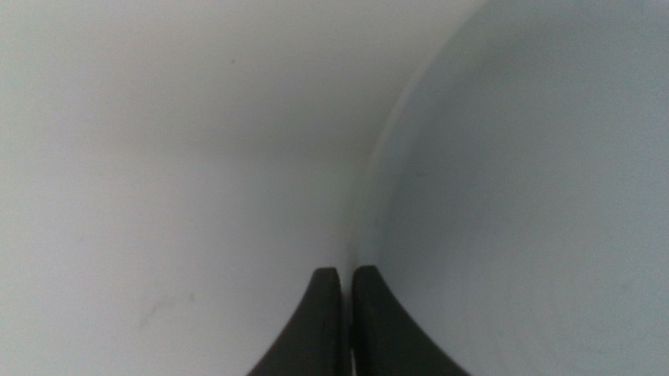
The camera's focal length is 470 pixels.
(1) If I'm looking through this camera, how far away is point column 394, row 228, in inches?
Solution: approx. 6.2 in
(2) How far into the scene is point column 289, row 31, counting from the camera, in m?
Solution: approx. 0.167 m
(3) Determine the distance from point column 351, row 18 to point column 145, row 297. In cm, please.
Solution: approx. 11.8 cm
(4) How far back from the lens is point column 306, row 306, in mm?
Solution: approx. 105 mm
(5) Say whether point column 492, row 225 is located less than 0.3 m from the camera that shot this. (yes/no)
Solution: yes
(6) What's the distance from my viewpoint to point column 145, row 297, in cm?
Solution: approx. 15.3 cm
